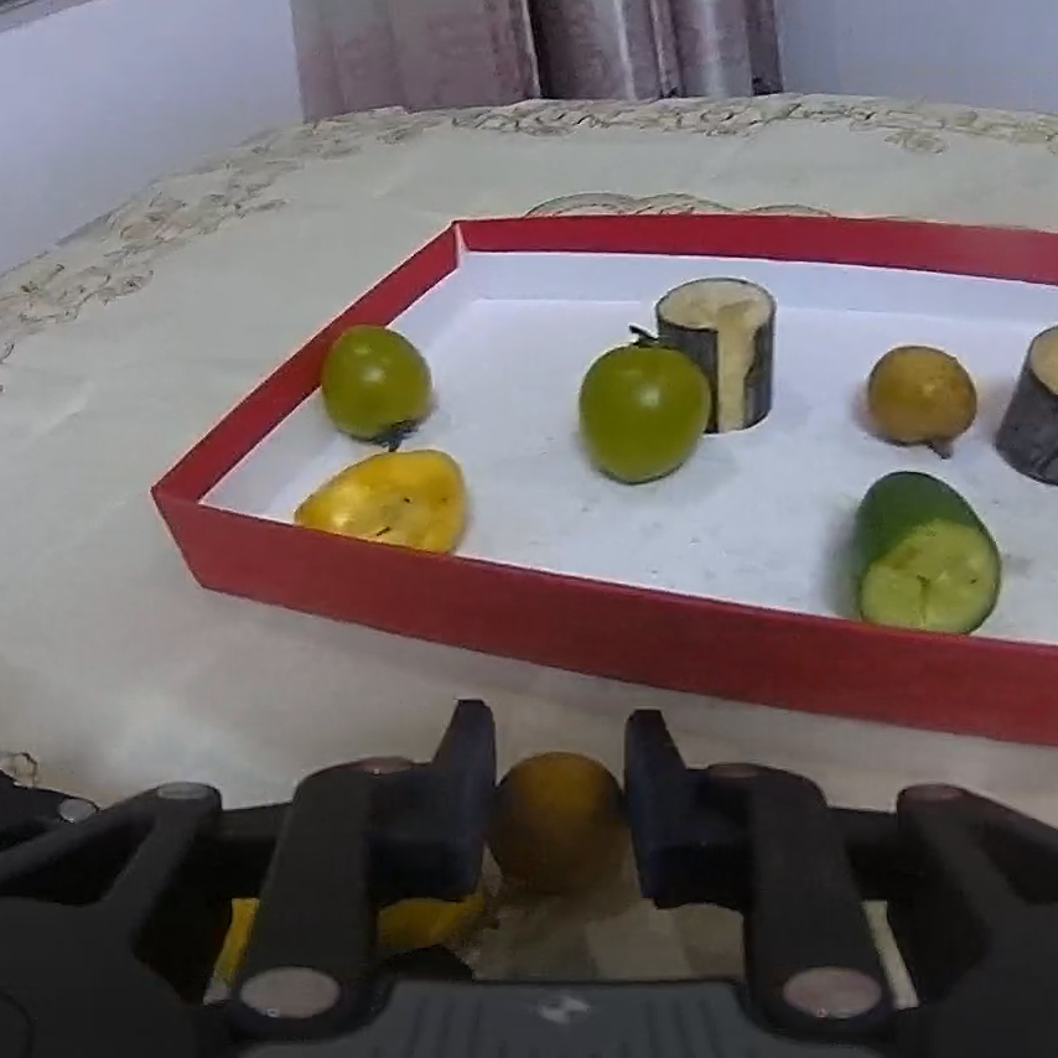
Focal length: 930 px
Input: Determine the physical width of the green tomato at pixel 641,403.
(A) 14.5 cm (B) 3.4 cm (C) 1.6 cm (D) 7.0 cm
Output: (B) 3.4 cm
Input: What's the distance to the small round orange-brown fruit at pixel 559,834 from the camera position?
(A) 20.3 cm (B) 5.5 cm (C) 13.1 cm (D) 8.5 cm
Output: (C) 13.1 cm
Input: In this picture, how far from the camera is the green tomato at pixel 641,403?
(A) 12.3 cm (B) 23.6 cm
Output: (B) 23.6 cm
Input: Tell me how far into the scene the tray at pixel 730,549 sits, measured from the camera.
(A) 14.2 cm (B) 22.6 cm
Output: (B) 22.6 cm
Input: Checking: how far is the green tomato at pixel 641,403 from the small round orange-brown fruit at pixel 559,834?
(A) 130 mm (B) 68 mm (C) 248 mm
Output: (A) 130 mm
